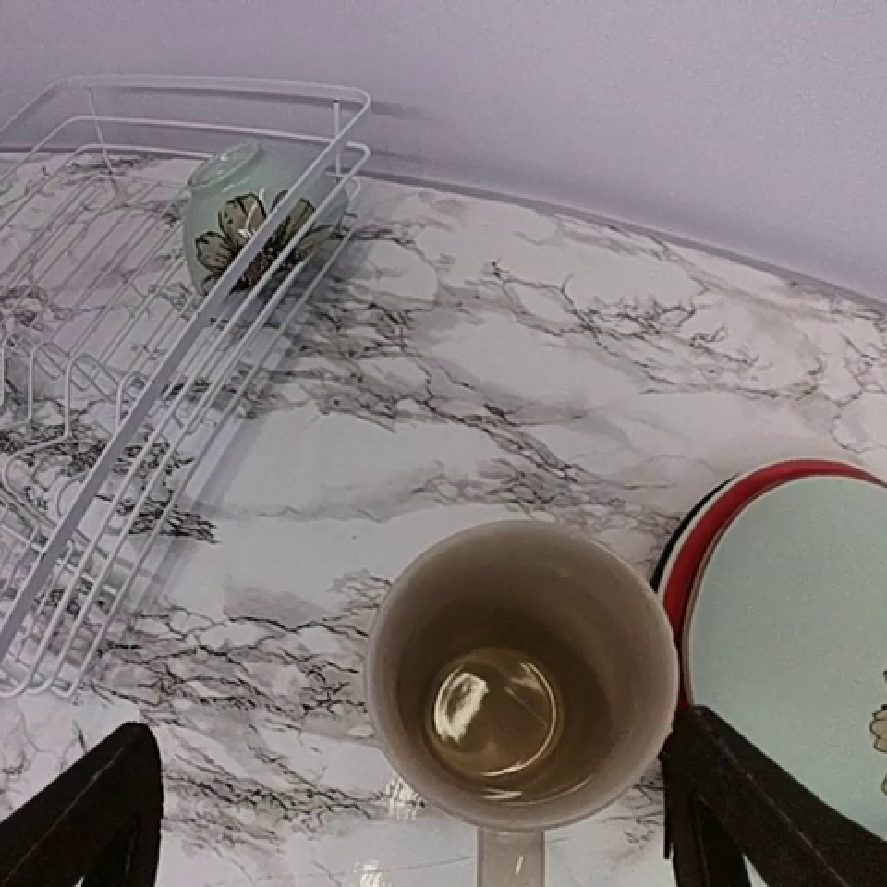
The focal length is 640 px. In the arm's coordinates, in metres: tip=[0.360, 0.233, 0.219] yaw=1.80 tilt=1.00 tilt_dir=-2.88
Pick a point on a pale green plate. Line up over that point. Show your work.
Pale green plate: at (838, 632)
Spot straight below the gripper: (418, 771)
Offset right in the picture ~ 0.215 m
Offset up in the picture ~ 0.046 m
Picture right, in the arm's axes = (cos(yaw), sin(yaw)) = (cos(1.80), sin(1.80)) = (-0.227, 0.974)
Picture up, in the arm's axes = (-sin(yaw), cos(yaw)) = (-0.974, -0.227)
Move = offset right * picture right + offset up * picture up = 0.215 * (-0.227, 0.974) + 0.046 * (-0.974, -0.227) = (-0.094, 0.199) m
Target = tip + move = (0.360, 0.233) + (-0.094, 0.199) = (0.266, 0.432) m
Distance to move = sqrt((-0.094)**2 + 0.199**2) = 0.220 m
Lined up already (within 0.02 m)? 0.220 >= 0.02, so no
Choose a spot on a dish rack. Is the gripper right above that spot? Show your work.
Dish rack: at (41, 387)
Spot straight below the gripper: (418, 771)
Offset right in the picture ~ -0.271 m
Offset up in the picture ~ 0.242 m
Picture right, in the arm's axes = (cos(yaw), sin(yaw)) = (cos(1.80), sin(1.80)) = (-0.227, 0.974)
Picture up, in the arm's axes = (-sin(yaw), cos(yaw)) = (-0.974, -0.227)
Move = offset right * picture right + offset up * picture up = -0.271 * (-0.227, 0.974) + 0.242 * (-0.974, -0.227) = (-0.174, -0.319) m
Target = tip + move = (0.360, 0.233) + (-0.174, -0.319) = (0.186, -0.086) m
Distance to move = sqrt((-0.174)**2 + (-0.319)**2) = 0.363 m
Lined up (within 0.02 m)? 0.363 >= 0.02, so no
